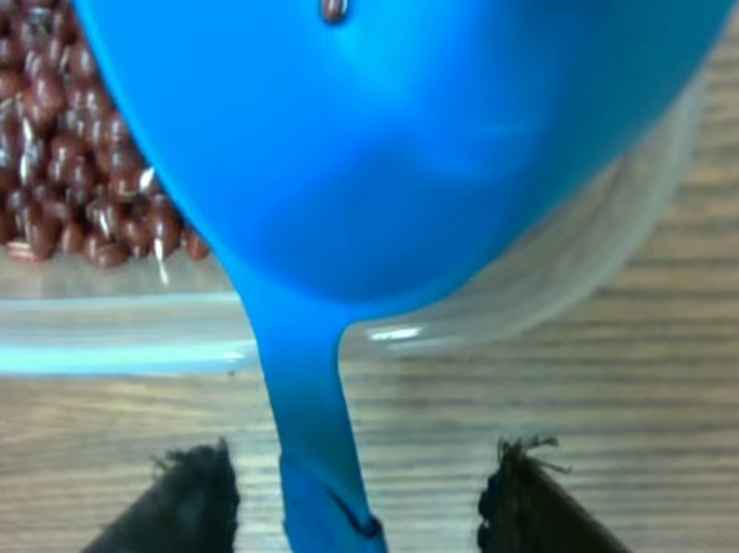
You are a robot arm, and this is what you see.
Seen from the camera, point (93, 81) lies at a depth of 121 mm.
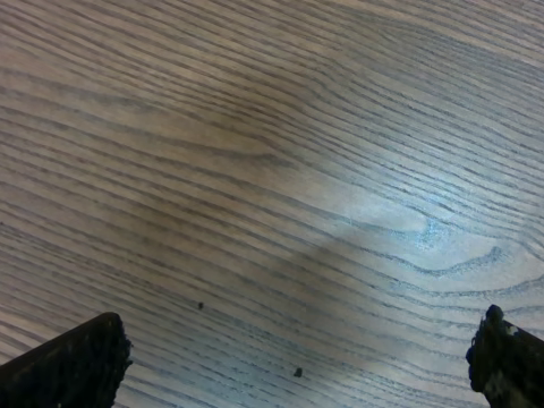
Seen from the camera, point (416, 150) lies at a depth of 176 mm.
